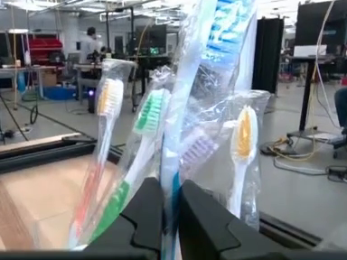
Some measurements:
How far into the scene is point (172, 132), counting from the camera (inches)?
=> 3.7
The blue toothbrush at (214, 32) — depth (inches)?
=> 3.8
From where this photo was taken, how far away is point (312, 91) (inches)?
=> 141.4
How far does point (132, 149) lie from the point of view of this shot (inches)?
=> 6.9
Point (316, 255) nearer to the lens than point (146, 188)?
=> yes
Quick check: how far is point (192, 222) from the blue toothbrush at (214, 32) (inches)?
=> 2.3
